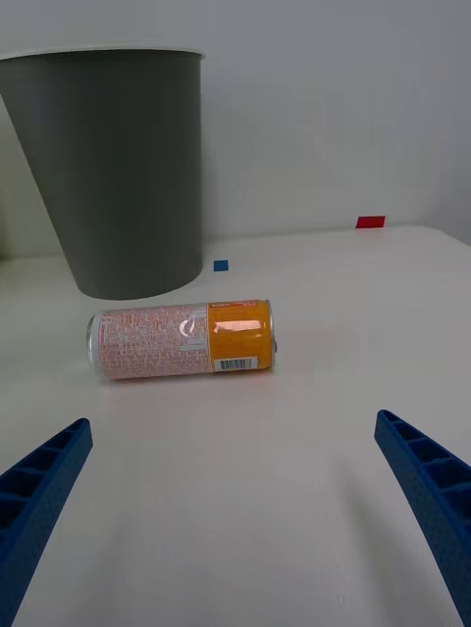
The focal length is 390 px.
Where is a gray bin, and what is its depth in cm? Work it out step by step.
Position in the image: (119, 185)
Edge pixels: (100, 50), (102, 298)
Size in pixels = sqrt((102 - 100)**2 + (298 - 50)**2) = 248 px
True size ~ 23.4 cm
Depth = focal length * true size / size in pixels = 390 * 23.4 / 248 = 36.8 cm
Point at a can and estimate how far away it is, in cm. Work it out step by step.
Position in the image: (182, 339)
Edge pixels: (88, 347), (273, 334)
Size in pixels = sqrt((273 - 88)**2 + (347 - 334)**2) = 185 px
True size ~ 13.1 cm
Depth = focal length * true size / size in pixels = 390 * 13.1 / 185 = 27.6 cm
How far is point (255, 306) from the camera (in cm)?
28.3
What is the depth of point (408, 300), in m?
0.387
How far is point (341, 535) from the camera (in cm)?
18.2
